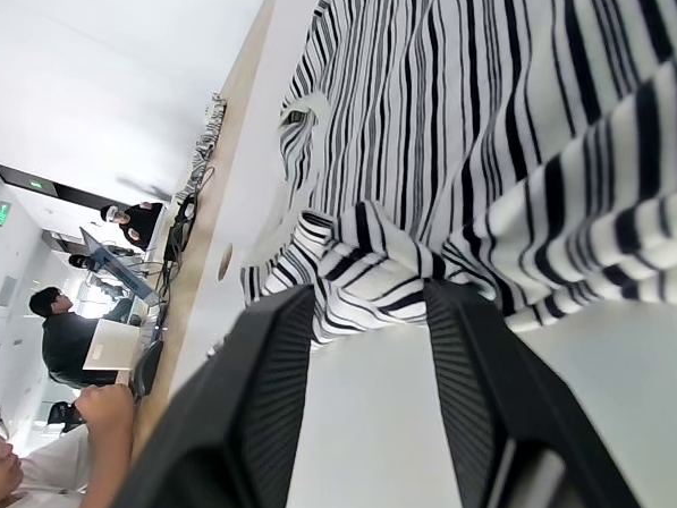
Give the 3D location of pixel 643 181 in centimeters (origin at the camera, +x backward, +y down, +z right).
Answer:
(-7.0, -1.5, 6.3)

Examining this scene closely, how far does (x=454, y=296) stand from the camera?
0.080 m

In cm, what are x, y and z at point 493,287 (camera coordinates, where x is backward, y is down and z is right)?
(-9.5, 0.9, 4.4)

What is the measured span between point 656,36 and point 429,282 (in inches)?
3.14

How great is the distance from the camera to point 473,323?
0.224ft

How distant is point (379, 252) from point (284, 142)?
0.765 ft

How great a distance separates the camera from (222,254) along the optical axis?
17.91 inches

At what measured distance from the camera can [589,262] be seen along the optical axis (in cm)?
7.6

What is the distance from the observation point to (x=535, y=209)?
85 mm

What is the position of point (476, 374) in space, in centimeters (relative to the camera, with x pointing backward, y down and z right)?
(-5.9, 2.1, 2.4)

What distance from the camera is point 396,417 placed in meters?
0.125

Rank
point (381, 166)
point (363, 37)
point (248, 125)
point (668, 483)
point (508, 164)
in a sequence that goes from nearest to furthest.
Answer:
point (668, 483), point (508, 164), point (381, 166), point (363, 37), point (248, 125)

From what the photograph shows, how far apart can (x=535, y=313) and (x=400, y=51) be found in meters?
0.158

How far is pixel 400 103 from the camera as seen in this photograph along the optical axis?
17.3 centimetres

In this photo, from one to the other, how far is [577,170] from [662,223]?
21 millimetres

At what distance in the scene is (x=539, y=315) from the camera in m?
0.091

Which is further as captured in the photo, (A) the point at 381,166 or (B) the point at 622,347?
(A) the point at 381,166

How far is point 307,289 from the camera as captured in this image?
0.304 feet

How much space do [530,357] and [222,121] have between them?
32.79 inches

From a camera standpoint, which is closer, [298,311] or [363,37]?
[298,311]

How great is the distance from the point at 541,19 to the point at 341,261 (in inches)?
3.97

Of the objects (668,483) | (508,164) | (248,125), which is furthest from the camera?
(248,125)
